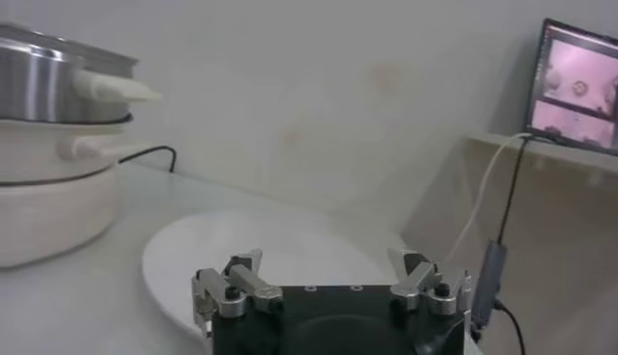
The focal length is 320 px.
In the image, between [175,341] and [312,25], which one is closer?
[175,341]

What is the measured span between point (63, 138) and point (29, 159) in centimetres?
3.2

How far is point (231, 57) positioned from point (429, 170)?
1.631 ft

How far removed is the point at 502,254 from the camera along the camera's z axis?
1.519 feet

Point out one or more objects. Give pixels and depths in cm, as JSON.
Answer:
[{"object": "plate", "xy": [270, 253], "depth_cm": 46.6}]

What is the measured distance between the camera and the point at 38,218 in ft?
0.997

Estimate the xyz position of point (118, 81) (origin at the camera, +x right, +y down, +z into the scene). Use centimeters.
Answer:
(-19.4, -10.2, 31.6)

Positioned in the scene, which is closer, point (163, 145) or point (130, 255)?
point (130, 255)

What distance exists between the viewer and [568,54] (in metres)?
0.656

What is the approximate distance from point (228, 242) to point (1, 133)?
27.3cm

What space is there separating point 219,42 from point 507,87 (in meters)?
0.625

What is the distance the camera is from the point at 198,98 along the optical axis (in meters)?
0.665

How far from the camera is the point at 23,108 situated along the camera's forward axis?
266 millimetres

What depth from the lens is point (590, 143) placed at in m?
0.657

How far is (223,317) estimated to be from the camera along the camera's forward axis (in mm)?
142

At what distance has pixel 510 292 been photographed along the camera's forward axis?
0.779m

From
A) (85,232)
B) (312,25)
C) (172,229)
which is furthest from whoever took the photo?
(312,25)

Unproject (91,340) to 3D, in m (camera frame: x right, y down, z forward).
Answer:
(-0.180, 0.128, 0.258)
